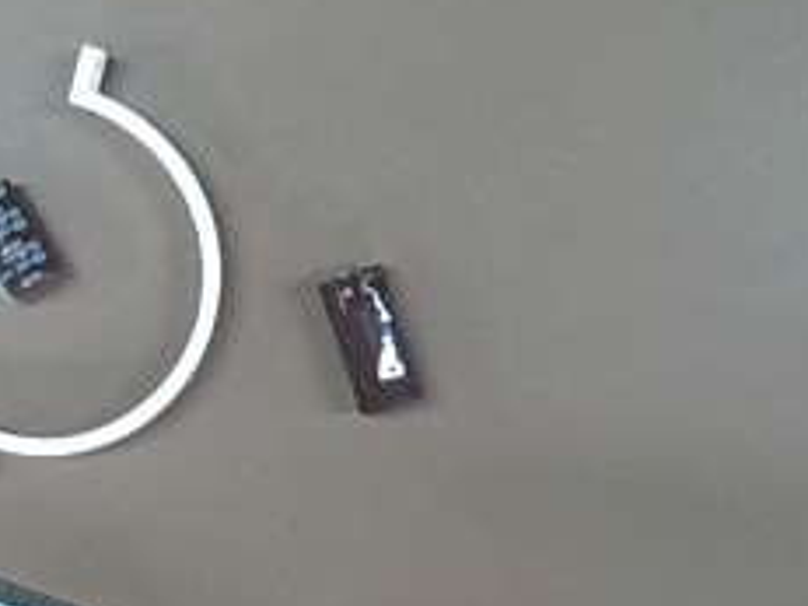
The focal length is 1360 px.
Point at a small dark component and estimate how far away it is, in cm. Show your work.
Position in the image: (358, 299)
Opposite edges: (349, 269), (394, 406)
Span in pixels = √((394 − 349)² + (406 − 269)²) = 144 px
True span ≈ 6.3 cm
Distance from the camera = focal length × true span / span in pixels = 1360 × 6.3 / 144 = 59.5 cm
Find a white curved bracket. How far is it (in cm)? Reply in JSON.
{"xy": [92, 61], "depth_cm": 58.0}
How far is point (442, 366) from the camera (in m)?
0.616
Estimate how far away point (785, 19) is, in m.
0.589
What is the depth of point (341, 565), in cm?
63.1
